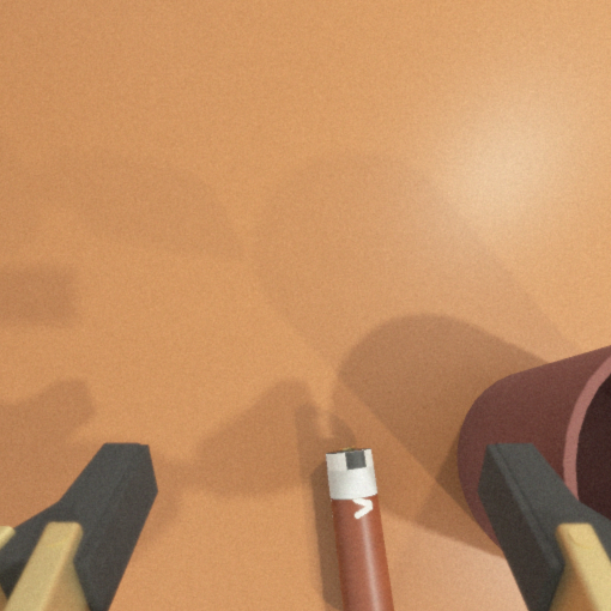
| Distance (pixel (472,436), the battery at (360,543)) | 2.6 inches |
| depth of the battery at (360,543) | 6.8 inches |
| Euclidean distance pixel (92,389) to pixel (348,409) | 5.2 inches |
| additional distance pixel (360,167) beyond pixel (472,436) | 2.5 inches |
